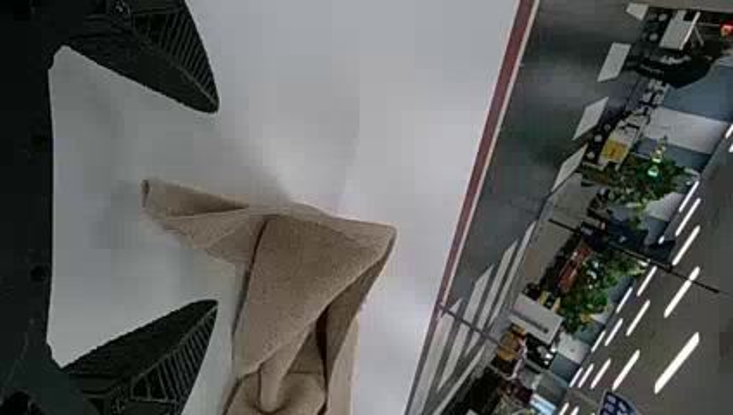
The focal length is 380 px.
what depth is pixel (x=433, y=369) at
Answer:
Somewhere near 4794 millimeters.
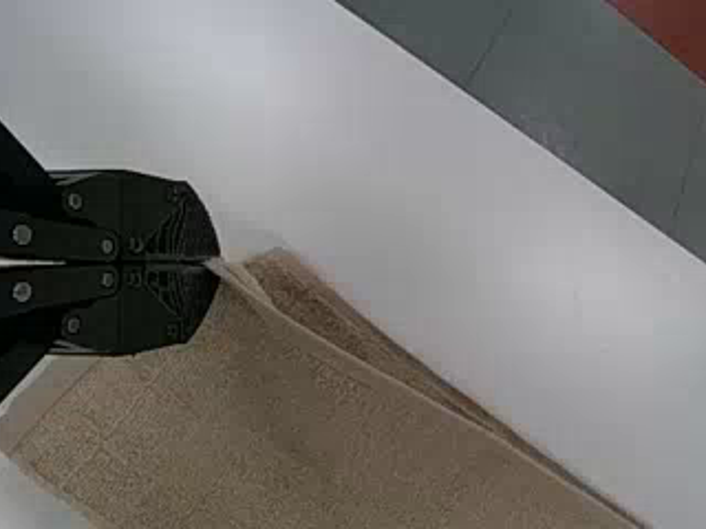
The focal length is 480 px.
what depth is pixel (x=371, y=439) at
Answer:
Somewhere near 285 millimeters.
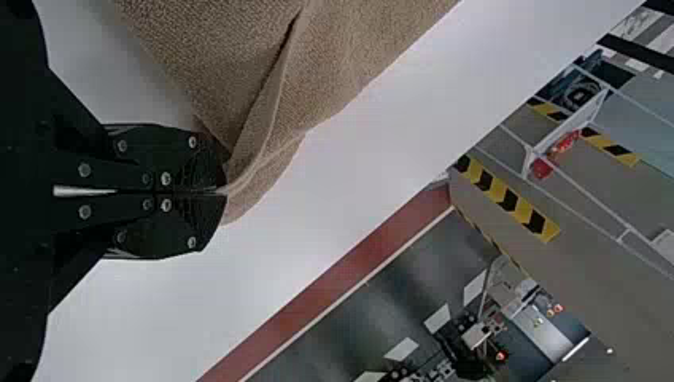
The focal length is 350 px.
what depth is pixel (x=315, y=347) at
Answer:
Somewhere near 3458 millimeters.
